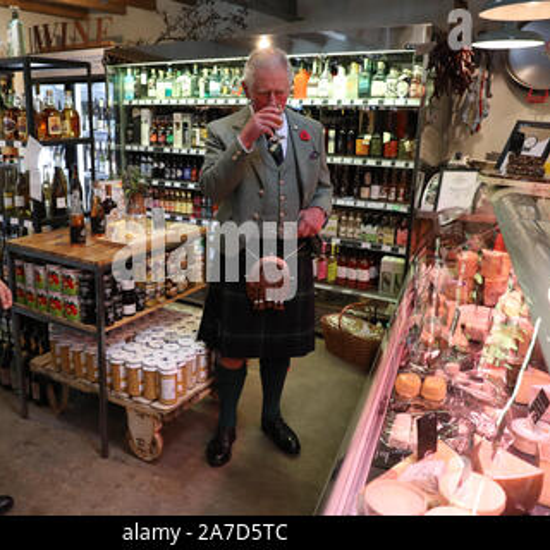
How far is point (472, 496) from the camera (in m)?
1.093
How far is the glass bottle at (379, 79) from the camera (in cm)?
391.6
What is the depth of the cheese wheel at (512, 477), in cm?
113.2
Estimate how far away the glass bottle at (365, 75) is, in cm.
402.3
